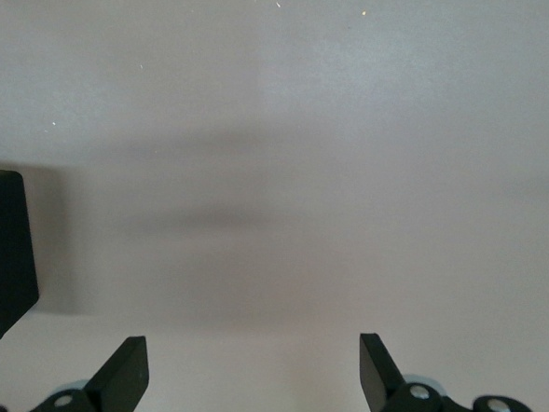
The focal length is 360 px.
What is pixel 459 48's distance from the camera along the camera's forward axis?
1.507 ft

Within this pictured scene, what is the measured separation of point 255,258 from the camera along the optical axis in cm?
55.9

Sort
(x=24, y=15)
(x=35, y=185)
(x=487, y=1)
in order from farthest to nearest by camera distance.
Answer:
(x=35, y=185)
(x=24, y=15)
(x=487, y=1)

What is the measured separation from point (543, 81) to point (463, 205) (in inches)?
7.34

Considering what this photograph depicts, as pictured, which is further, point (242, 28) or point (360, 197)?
point (360, 197)

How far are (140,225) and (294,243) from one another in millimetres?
238

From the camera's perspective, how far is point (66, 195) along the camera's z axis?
551 mm

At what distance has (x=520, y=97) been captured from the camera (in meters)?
0.47

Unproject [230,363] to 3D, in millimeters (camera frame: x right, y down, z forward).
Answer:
(-76, 271, 618)

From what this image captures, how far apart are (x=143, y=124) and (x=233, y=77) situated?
0.14 m

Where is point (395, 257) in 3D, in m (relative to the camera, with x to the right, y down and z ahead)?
(0.184, 0.079, 0.544)

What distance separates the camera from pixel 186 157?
1.711ft

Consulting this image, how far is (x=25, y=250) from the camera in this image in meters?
0.56

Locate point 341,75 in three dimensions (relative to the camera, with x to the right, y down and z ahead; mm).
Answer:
(89, -172, 478)

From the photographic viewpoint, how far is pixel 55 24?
1.583ft

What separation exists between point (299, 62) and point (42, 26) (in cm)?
34.8

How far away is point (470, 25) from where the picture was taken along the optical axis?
17.77 inches

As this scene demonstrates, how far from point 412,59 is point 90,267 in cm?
57.1

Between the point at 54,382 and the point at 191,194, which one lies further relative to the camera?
the point at 54,382

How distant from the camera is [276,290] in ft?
1.88

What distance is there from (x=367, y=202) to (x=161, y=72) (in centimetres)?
34.0

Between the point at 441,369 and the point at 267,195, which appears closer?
the point at 267,195

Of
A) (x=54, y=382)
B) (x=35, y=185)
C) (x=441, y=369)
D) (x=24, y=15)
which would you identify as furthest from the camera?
(x=54, y=382)
